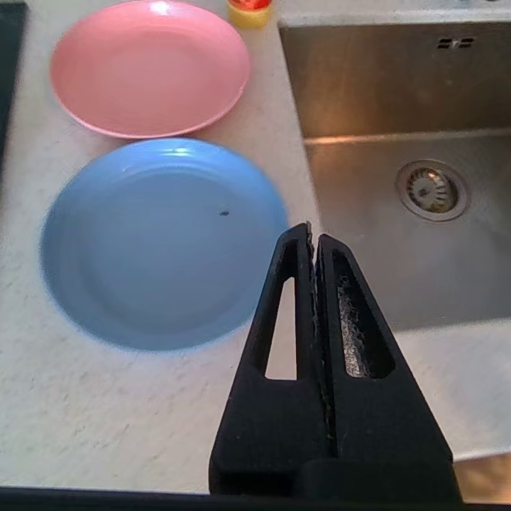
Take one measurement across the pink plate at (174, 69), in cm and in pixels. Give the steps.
Actual size ~ 19.6 cm
Endpoints: (50, 69), (250, 69)
Size in the image = 250 - 50 = 200 px
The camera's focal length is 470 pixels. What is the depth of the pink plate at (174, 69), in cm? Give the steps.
Depth = focal length * actual size / size in the image = 470 * 19.6 / 200 = 46.1 cm
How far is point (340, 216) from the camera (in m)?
0.69
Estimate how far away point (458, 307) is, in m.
0.63
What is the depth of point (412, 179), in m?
0.73
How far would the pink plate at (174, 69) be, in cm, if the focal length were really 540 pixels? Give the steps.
Depth = focal length * actual size / size in the image = 540 * 19.6 / 200 = 52.9 cm
